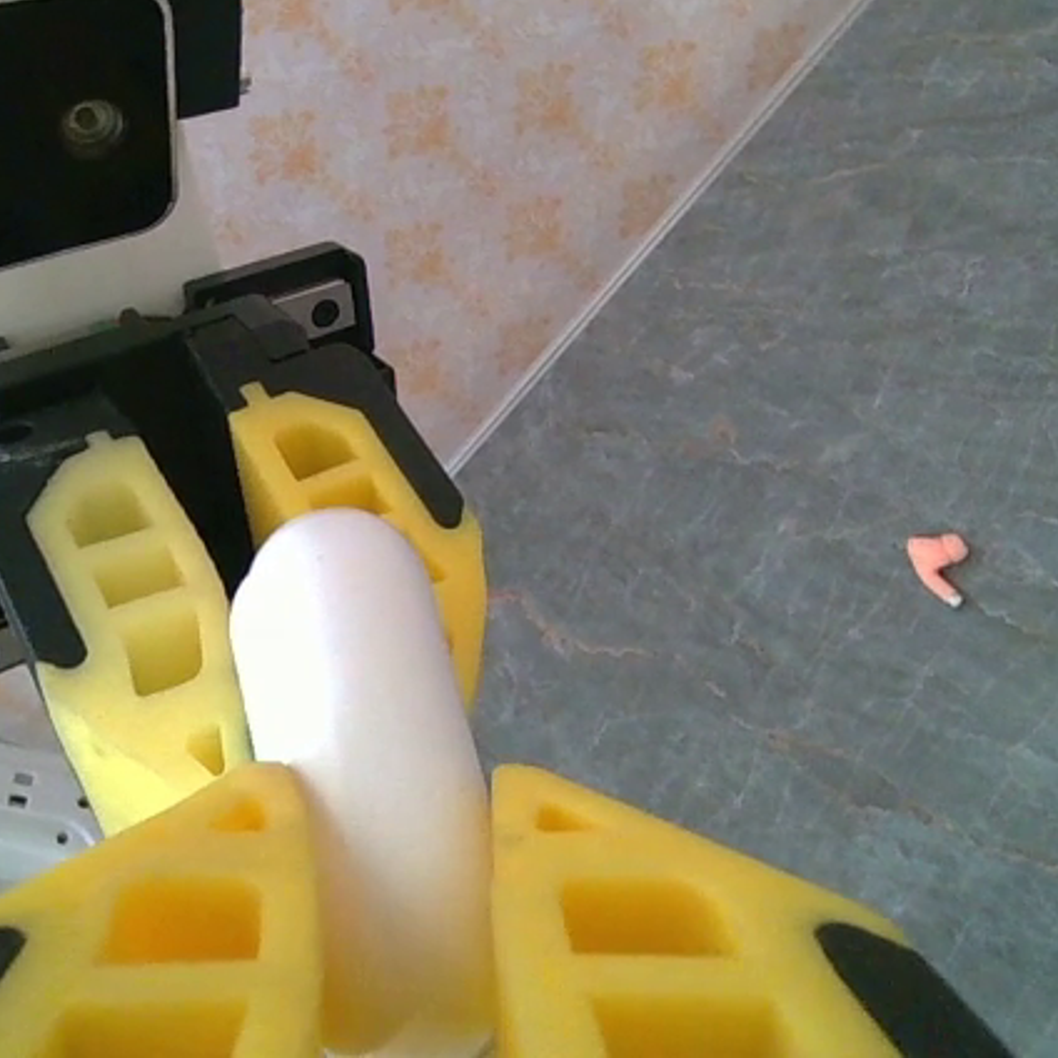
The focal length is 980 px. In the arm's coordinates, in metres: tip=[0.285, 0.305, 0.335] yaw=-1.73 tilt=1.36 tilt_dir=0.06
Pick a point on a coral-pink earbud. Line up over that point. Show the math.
Coral-pink earbud: pixel (929, 552)
Spot straight below the gripper: (418, 817)
Gap right in the image ≈ -0.003 m
Gap up in the image ≈ 0.218 m
Image right, in the arm's axes = (cos(yaw), sin(yaw)) = (cos(-1.73), sin(-1.73)) = (-0.159, -0.987)
Image up, in the arm's axes = (-sin(yaw), cos(yaw)) = (0.987, -0.159)
Move = gap right × image right + gap up × image up = -0.003 × (-0.159, -0.987) + 0.218 × (0.987, -0.159) = (0.216, -0.032) m
New position = tip + move = (0.285, 0.305) + (0.216, -0.032) = (0.501, 0.273) m
Length of the move = √(0.216² + (-0.032)²) = 0.218 m
Lined up to begin with (within 0.02 m)? 0.218 ≥ 0.02, so no
